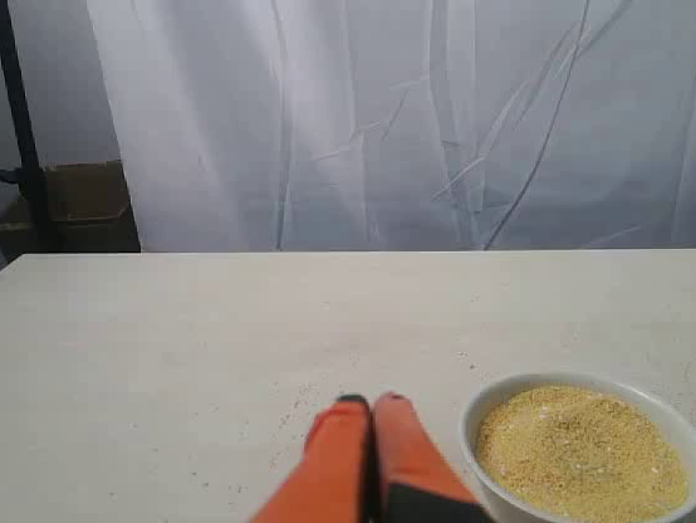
With depth held fixed, what translation aligns the gripper with the grain at (568, 449)?
I'd say 11.0 centimetres right and 14.1 centimetres down.
How far away from the viewer does the grain at (568, 449) sit?
34.6 centimetres.
